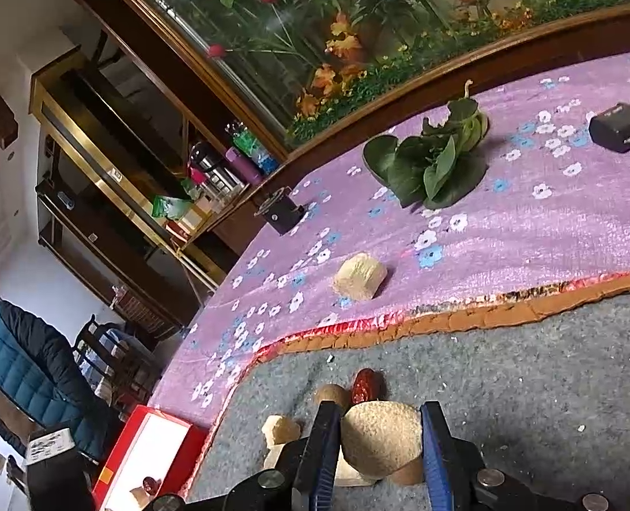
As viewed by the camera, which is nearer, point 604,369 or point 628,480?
point 628,480

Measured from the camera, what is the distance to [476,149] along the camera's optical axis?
0.373m

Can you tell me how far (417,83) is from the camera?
3.682 feet

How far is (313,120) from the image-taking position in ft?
4.868

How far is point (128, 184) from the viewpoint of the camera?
2.134m

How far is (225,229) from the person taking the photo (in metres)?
1.901

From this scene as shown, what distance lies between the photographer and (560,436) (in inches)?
4.34

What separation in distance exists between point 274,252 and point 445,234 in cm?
35.3

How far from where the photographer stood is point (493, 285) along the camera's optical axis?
0.204 m

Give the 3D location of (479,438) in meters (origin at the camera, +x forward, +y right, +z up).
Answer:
(0.139, 0.078, -0.087)

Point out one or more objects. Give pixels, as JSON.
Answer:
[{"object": "dark quilted jacket", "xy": [17, 374]}]

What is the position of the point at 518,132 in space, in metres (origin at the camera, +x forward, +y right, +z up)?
(0.345, 0.224, 0.154)

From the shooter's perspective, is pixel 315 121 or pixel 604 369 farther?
pixel 315 121

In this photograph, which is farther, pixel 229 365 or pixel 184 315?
pixel 184 315

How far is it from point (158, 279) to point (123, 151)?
7.069 ft

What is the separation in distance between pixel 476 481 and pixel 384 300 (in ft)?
0.722

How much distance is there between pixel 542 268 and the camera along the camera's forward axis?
0.183 m

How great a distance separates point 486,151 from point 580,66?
0.799ft
